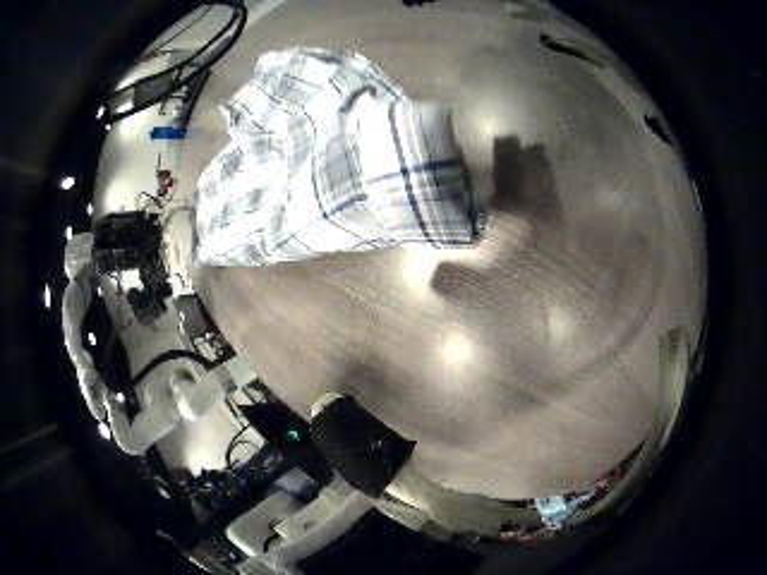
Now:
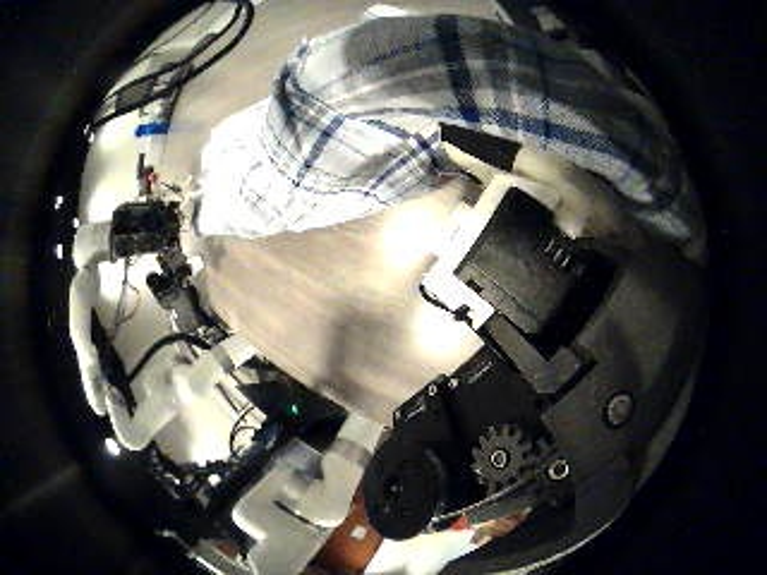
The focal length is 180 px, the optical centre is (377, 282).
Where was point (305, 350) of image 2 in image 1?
[308, 395]
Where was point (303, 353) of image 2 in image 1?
[306, 397]
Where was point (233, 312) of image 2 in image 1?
[236, 335]
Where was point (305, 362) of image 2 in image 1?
[308, 405]
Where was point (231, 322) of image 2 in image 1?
[234, 344]
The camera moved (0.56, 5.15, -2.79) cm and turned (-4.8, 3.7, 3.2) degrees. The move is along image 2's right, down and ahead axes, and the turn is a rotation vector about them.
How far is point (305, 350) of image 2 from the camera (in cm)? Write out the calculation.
Match in image 1: (308, 395)
Lens distortion: too large to triangulate
Depth by eye ≈ 29.2 cm
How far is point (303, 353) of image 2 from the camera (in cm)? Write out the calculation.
Match in image 1: (306, 397)
Lens distortion: too large to triangulate
Depth by eye ≈ 29.8 cm
